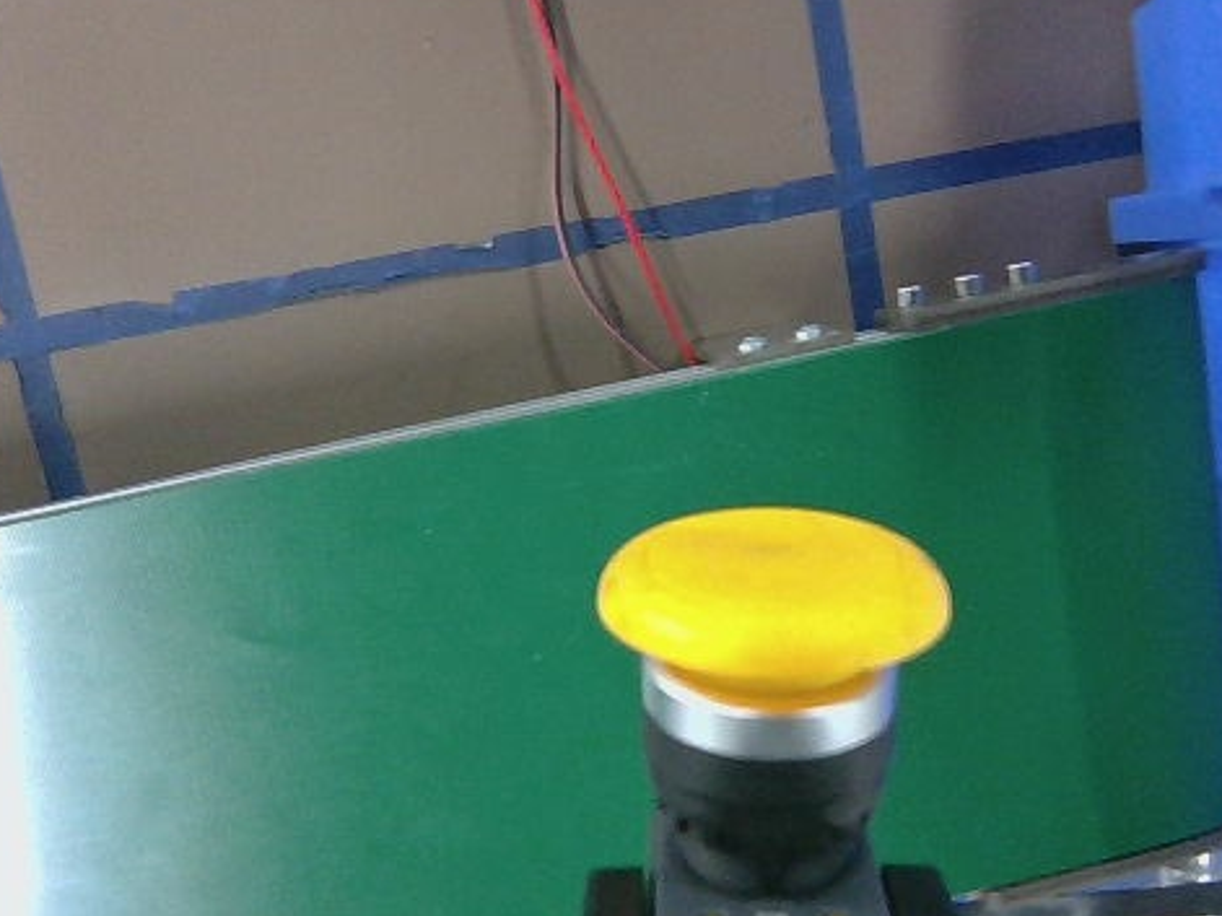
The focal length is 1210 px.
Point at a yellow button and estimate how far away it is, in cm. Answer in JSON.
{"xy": [774, 603], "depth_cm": 13.8}
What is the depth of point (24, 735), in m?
0.29
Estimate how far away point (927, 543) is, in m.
0.30
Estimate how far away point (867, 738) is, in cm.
13.9
